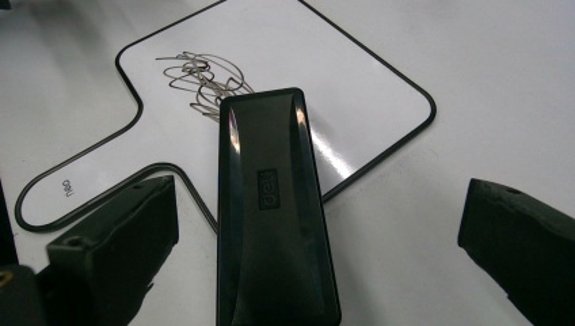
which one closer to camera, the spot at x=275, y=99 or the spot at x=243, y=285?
the spot at x=243, y=285

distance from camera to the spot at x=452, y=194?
0.165 m

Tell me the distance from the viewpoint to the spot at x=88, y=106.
0.221 m

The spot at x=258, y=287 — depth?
0.119 m

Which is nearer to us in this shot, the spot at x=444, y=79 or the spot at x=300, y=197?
the spot at x=300, y=197

